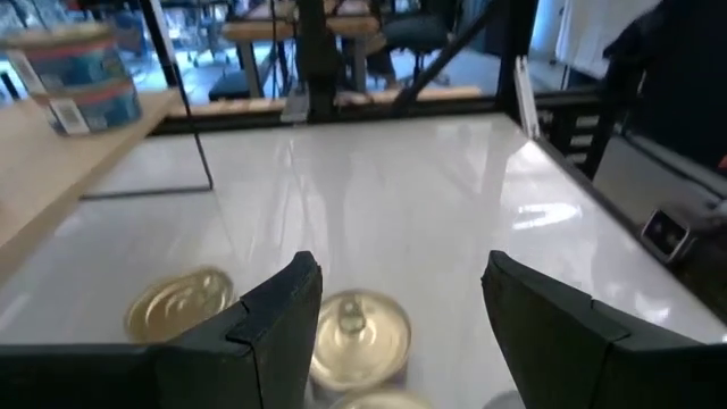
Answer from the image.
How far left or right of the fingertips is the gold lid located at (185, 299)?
16.6 centimeters to the left
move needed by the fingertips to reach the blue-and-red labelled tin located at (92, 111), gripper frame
26.4 centimeters to the left, then 2.5 centimeters up, then 24.7 centimeters forward
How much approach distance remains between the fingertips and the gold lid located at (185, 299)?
about 17.0 centimeters
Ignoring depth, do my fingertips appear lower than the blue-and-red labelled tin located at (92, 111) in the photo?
yes
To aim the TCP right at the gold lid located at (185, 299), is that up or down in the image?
down
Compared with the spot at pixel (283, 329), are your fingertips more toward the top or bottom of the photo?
top
